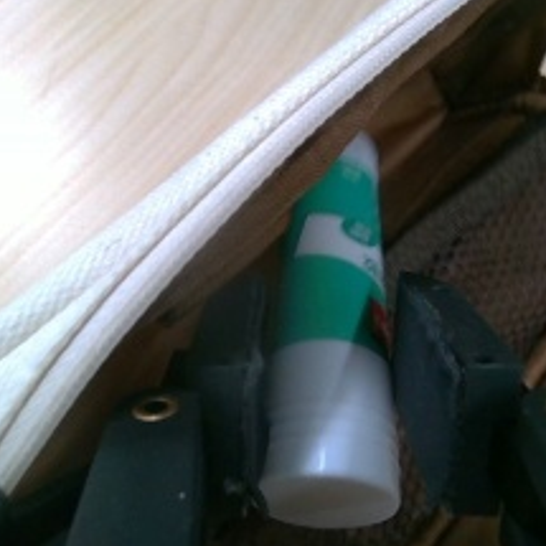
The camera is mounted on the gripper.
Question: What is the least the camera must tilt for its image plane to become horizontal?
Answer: 33°

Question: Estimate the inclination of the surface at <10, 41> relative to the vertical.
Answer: 90°

